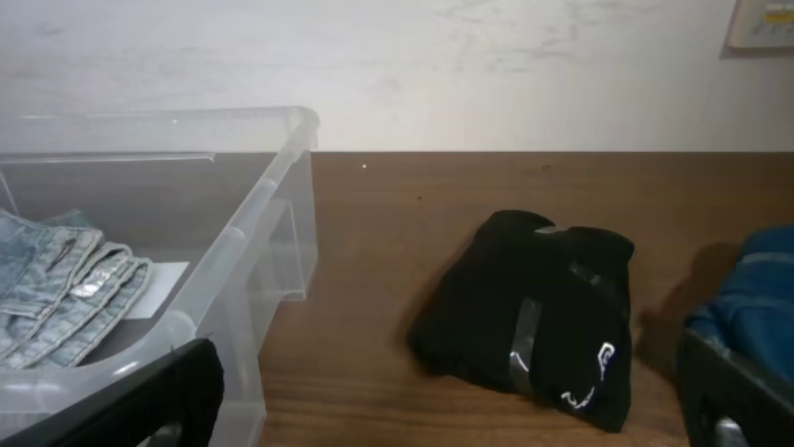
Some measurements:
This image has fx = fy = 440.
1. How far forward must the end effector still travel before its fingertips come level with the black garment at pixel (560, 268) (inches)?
7.5 inches
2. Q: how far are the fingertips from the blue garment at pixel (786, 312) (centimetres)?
28.2 centimetres
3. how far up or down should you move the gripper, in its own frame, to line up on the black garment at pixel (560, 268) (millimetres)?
down by 100 millimetres
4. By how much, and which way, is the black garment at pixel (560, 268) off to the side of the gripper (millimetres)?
right by 91 millimetres
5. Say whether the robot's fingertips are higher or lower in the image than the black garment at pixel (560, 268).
lower
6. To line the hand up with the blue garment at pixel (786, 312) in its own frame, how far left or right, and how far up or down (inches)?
right by 8.6 inches; down by 4.0 inches
